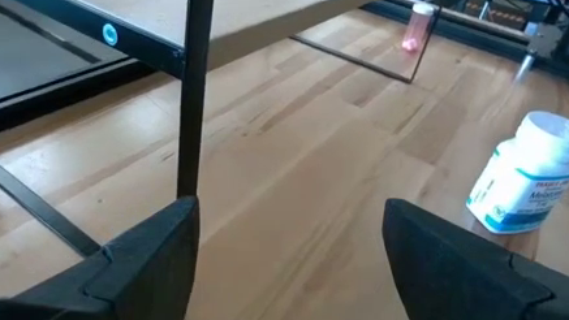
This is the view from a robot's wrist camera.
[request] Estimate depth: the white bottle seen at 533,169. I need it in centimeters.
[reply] 27.0 centimeters.
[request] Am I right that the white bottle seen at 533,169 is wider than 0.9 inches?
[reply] Yes.
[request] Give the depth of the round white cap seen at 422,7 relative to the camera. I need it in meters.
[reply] 0.584 meters.
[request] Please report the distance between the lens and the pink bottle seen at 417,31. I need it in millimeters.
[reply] 586 millimeters.
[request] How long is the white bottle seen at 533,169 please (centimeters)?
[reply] 8.9 centimeters.
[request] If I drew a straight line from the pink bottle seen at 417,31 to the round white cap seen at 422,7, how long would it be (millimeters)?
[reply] 35 millimeters.
